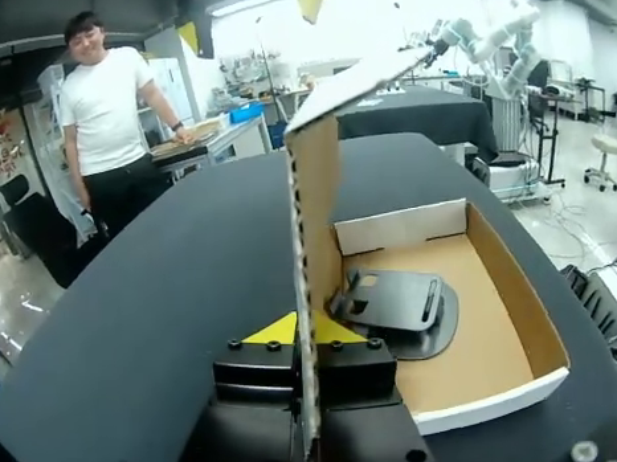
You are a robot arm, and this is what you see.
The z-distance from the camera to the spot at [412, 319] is 0.180 m.
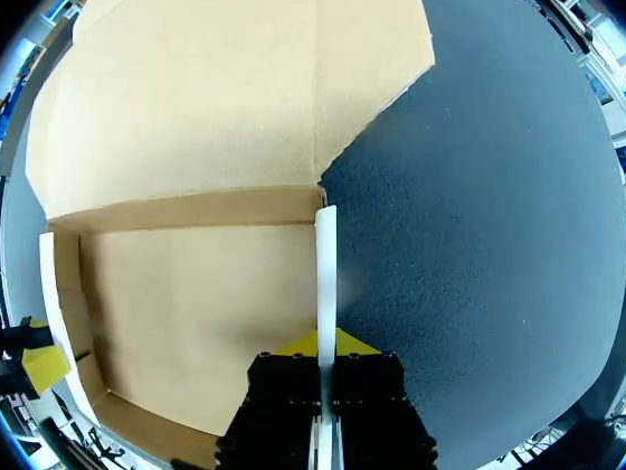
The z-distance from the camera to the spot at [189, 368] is 0.101 m.
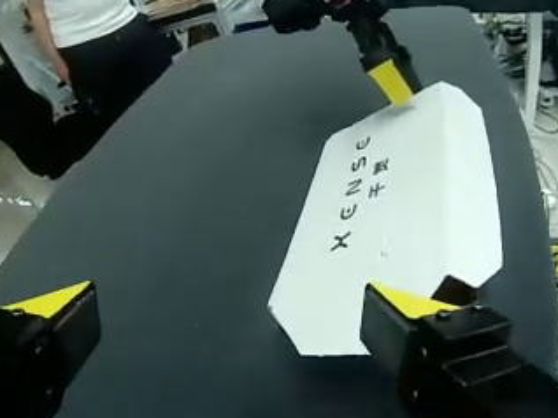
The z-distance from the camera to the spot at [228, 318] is 0.324 m.
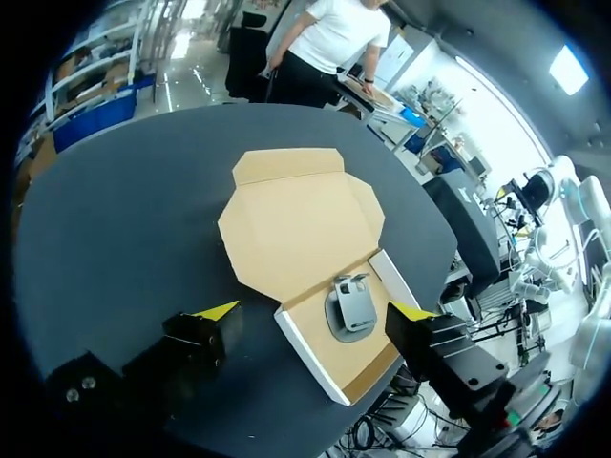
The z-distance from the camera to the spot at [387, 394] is 0.822 m.
